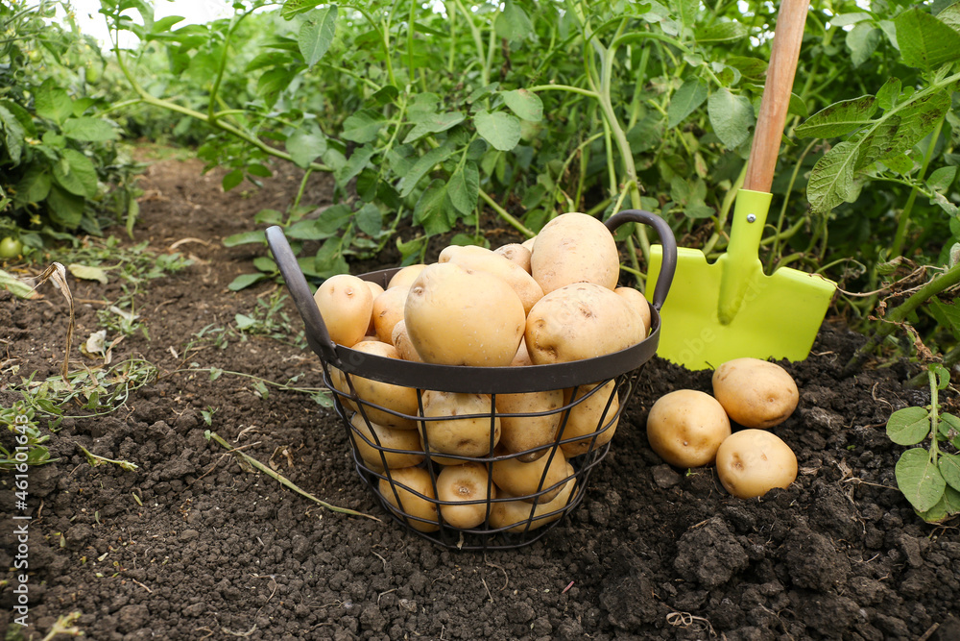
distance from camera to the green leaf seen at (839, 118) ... 63.9 cm
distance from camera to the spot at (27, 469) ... 54.6 cm
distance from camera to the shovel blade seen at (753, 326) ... 78.0 cm
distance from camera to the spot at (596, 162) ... 95.9 cm
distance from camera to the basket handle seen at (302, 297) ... 50.0 cm
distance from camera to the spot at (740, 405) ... 67.3 cm
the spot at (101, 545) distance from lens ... 54.6 cm
